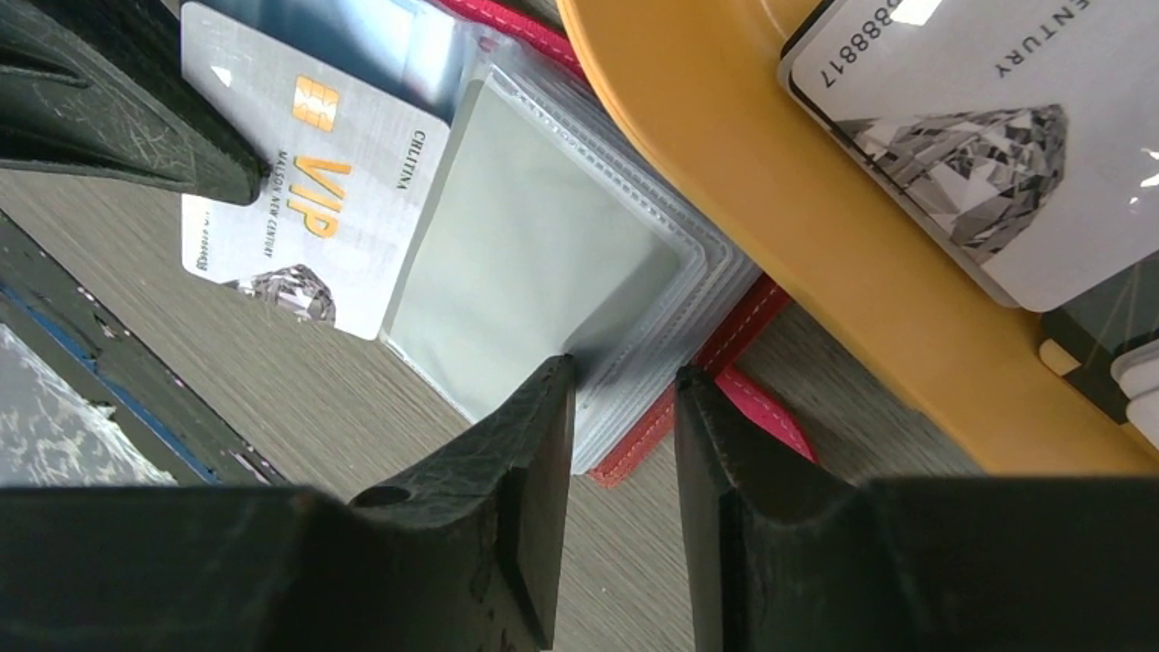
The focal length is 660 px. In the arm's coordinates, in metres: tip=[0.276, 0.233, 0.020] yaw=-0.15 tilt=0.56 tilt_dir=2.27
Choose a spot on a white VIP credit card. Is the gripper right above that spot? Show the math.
White VIP credit card: pixel (306, 248)
Spot straight below the gripper: (622, 374)
Offset right in the image ≈ -0.083 m
Offset up in the image ≈ 0.019 m
Image right, in the arm's axes = (cos(yaw), sin(yaw)) = (cos(-0.15), sin(-0.15)) = (0.989, -0.149)
Image up, in the arm's axes = (-sin(yaw), cos(yaw)) = (0.149, 0.989)
Move = offset right × image right + offset up × image up = -0.083 × (0.989, -0.149) + 0.019 × (0.149, 0.989) = (-0.079, 0.031) m
Goal = tip + move = (0.276, 0.233) + (-0.079, 0.031) = (0.197, 0.264) m
Length of the move = √((-0.079)² + 0.031²) = 0.085 m
Lined up (within 0.02 m)? 0.085 ≥ 0.02, so no
